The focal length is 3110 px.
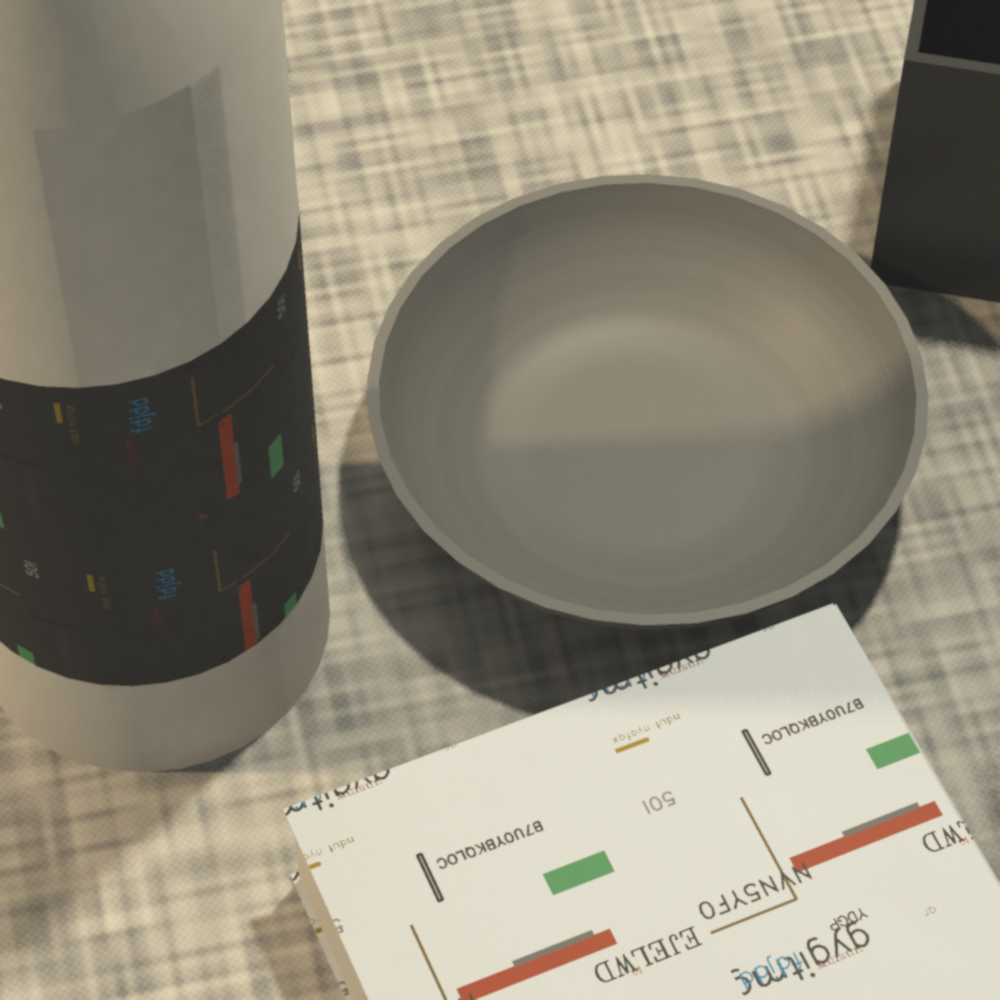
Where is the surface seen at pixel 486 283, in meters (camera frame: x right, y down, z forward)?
(-0.004, -0.057, 0.813)

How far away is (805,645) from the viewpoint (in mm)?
733

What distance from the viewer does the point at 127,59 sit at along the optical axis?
1.830 ft

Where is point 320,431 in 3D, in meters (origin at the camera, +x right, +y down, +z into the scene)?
(-0.047, -0.018, 0.809)

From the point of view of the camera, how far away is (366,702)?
76.2cm

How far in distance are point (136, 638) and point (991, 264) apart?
0.261m

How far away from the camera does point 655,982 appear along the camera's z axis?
0.684m

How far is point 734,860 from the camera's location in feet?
2.299

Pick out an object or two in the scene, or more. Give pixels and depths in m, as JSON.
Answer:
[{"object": "bowl", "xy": [647, 401], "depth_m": 0.809}]

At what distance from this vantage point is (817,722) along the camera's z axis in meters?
0.721

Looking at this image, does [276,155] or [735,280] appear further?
[735,280]

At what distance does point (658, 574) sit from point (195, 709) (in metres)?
0.125

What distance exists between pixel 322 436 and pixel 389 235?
69 mm

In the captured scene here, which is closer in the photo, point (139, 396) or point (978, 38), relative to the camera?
point (139, 396)

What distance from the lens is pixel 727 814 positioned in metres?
0.707

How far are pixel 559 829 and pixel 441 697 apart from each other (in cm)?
6.9

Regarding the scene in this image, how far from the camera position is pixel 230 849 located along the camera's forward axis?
739 millimetres

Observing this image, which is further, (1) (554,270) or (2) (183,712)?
(1) (554,270)
